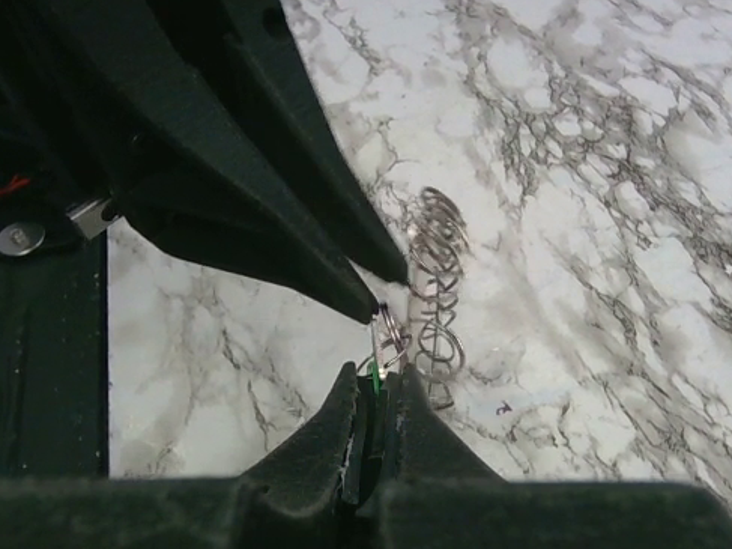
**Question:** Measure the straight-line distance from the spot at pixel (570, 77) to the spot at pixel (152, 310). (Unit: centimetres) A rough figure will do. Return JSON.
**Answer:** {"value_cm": 40}

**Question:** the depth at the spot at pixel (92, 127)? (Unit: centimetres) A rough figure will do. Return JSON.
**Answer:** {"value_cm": 16}

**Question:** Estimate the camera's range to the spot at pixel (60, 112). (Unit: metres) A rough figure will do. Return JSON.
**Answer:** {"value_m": 0.16}

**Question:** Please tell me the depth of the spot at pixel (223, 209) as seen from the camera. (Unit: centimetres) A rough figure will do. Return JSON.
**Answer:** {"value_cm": 17}

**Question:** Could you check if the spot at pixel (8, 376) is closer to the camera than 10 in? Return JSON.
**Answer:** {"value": false}

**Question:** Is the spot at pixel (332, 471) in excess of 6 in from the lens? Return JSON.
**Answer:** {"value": false}

